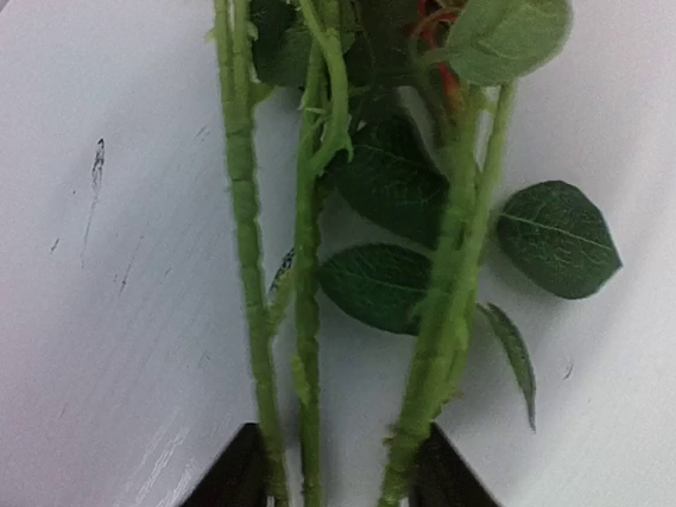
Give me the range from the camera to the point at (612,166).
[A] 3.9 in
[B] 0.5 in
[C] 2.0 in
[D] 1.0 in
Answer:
A
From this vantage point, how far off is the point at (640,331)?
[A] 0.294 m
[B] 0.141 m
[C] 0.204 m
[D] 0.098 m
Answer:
D
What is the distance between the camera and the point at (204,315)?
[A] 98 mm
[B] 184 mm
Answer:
A
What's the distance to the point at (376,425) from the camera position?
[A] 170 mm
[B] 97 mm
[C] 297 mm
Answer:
B
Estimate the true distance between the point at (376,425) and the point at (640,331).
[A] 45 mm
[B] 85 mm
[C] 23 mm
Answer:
B
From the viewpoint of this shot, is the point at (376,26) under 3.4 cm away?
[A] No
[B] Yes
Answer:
A
